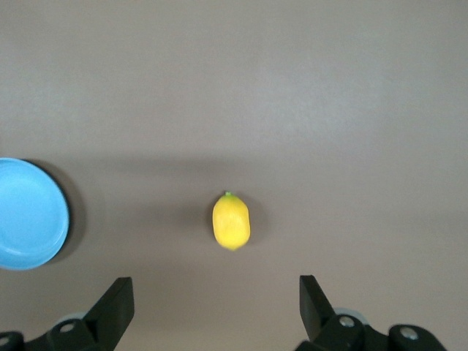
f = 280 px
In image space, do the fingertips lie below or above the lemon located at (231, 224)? Below
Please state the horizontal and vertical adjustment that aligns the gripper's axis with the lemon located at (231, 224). 7 mm right / 43 mm down
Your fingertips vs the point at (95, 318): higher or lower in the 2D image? Higher
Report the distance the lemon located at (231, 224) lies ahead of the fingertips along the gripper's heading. About 260 mm
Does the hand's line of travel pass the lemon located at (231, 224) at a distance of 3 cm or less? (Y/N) N
